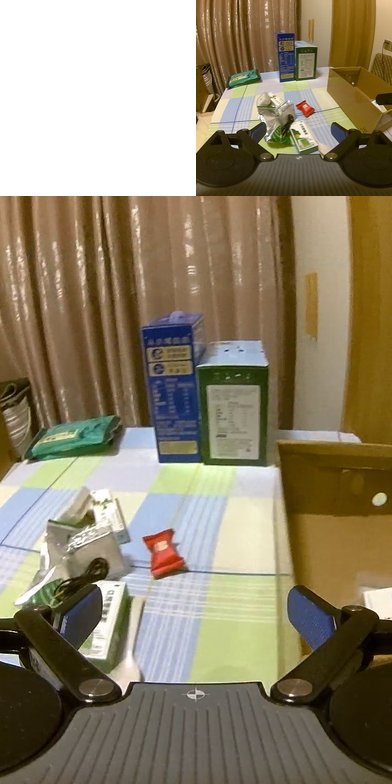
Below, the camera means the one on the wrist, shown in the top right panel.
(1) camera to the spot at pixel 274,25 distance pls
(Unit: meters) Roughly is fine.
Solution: Around 1.20 m
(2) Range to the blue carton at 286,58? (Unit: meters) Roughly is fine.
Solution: Around 0.56 m
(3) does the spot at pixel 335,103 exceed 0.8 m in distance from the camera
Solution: No
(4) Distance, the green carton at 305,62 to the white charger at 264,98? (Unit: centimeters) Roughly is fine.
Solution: Around 31 cm
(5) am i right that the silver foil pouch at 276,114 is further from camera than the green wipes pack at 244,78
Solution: No
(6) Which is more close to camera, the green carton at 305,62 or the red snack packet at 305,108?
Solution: The red snack packet
